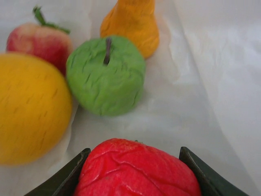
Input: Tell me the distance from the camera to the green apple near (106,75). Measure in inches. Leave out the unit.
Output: 4.7
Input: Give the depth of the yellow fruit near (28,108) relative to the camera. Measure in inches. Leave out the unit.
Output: 3.8
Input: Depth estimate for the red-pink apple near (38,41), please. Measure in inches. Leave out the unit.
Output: 5.9
